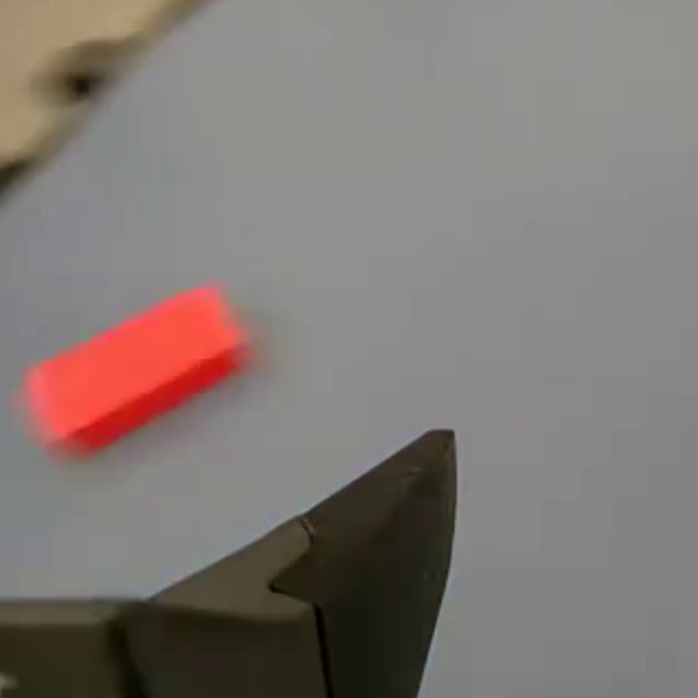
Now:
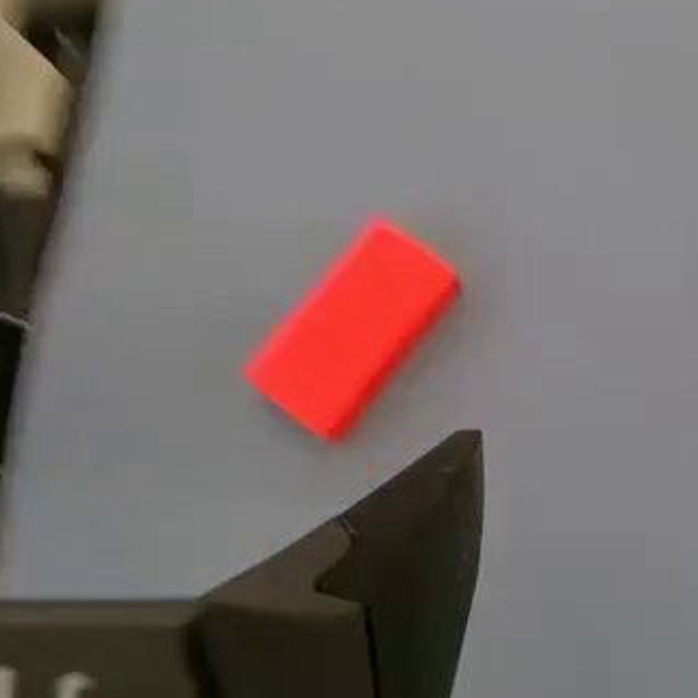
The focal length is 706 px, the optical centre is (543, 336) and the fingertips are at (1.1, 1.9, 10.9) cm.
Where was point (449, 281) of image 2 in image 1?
[236, 342]
